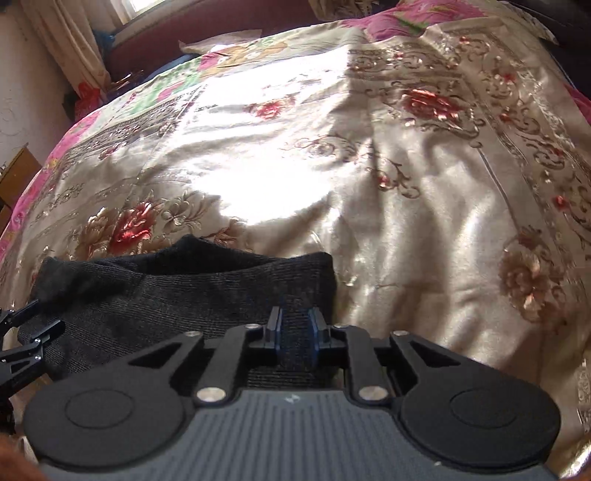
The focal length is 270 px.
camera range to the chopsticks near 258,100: not found
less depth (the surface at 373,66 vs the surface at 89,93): the surface at 373,66
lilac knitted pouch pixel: lilac knitted pouch not visible
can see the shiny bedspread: yes
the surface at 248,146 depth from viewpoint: 380 millimeters
